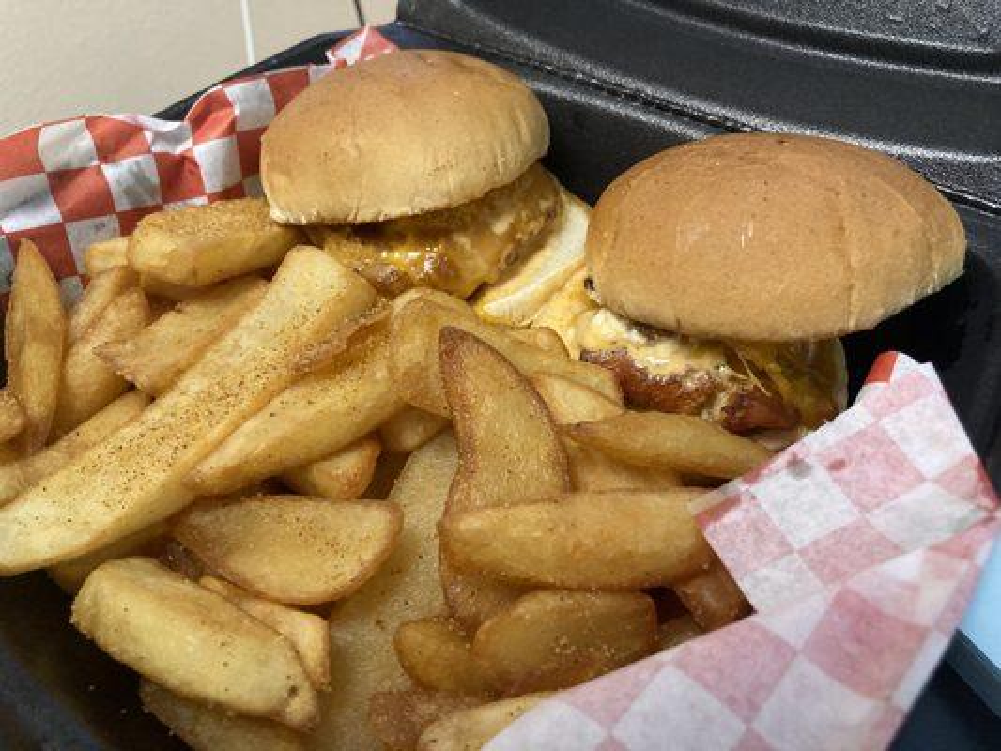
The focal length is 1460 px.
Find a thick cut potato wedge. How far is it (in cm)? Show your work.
Pixel: (494, 455)
Endpoints: (483, 620), (494, 350)
Apparent span = √((494 − 483)² + (620 − 350)²) = 270 px
Actual span ≈ 6.1 cm
Distance from the camera = focal length × actual span / apparent span = 1460 × 6.1 / 270 = 33.0 cm
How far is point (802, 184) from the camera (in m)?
0.36
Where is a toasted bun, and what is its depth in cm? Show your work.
Pixel: (770, 239)
Endpoints: (590, 243), (962, 235)
Apparent span = √((962 − 590)² + (243 − 235)²) = 372 px
Actual span ≈ 9.2 cm
Distance from the camera = focal length × actual span / apparent span = 1460 × 9.2 / 372 = 36.1 cm
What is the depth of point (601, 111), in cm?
46.6
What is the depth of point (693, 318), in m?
0.36
